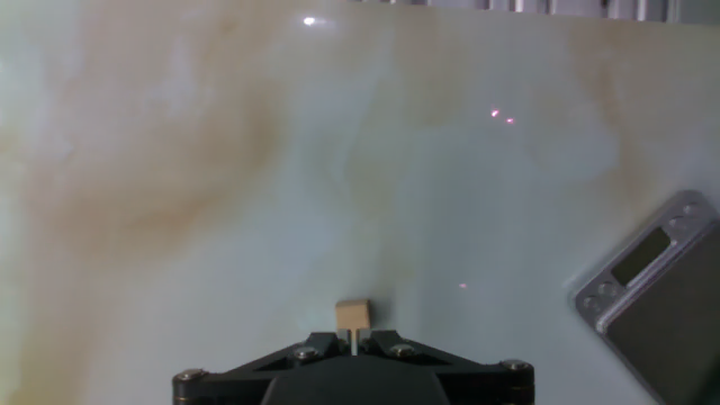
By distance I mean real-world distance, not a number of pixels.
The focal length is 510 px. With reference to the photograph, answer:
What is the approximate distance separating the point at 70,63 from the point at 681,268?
39.0cm

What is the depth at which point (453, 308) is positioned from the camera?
319 millimetres

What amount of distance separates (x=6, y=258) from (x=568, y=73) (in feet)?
1.19

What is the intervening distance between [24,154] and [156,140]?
0.08 meters

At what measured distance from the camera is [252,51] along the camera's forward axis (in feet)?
1.03

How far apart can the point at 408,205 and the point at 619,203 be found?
133 millimetres

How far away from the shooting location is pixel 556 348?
0.32 m

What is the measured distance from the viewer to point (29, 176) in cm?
30.8

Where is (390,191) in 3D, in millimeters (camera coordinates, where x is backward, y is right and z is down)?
(-317, 17, -4)

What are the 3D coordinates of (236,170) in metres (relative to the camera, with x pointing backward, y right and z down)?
(-0.313, -0.078, -0.017)

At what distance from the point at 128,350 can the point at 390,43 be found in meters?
0.25

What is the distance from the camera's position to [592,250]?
0.32 metres

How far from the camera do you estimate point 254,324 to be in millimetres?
315

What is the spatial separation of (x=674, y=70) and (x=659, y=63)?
10mm

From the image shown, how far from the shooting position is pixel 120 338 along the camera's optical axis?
12.25 inches

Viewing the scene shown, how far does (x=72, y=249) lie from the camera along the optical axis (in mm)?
309

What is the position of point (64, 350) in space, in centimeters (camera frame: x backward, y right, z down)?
(-31.0, -18.1, 9.3)

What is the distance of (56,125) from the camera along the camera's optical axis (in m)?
0.31
